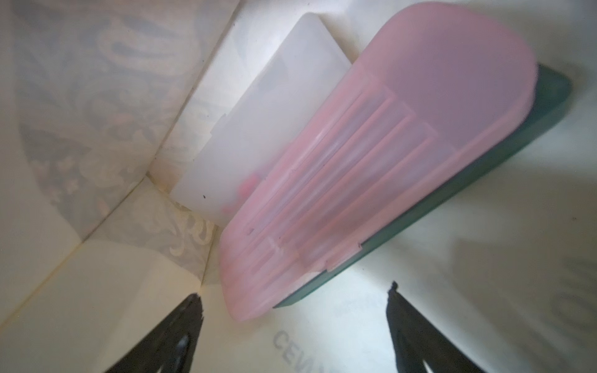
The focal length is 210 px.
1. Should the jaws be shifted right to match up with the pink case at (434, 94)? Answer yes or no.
yes
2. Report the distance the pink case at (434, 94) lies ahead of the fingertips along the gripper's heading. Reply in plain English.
Along where the gripper points, the separation between its tips and the pink case at (434, 94) is 3.5 centimeters.
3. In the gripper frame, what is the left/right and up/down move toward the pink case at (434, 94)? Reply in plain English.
In the gripper's own frame, pointing the fingers straight at the pink case at (434, 94) calls for a shift of 6.0 centimeters to the right and 8.0 centimeters up.
